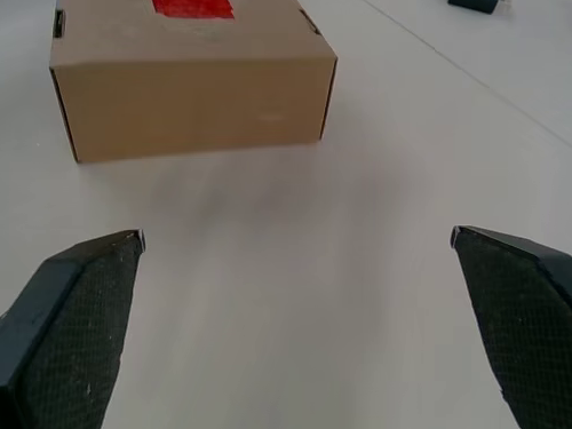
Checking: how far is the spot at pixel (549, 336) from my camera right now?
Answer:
6.9cm
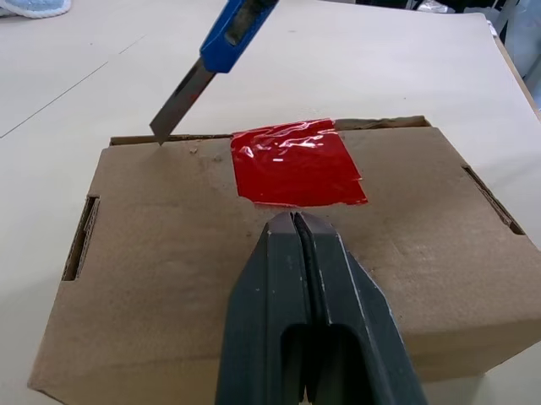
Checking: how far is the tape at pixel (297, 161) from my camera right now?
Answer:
13.2cm
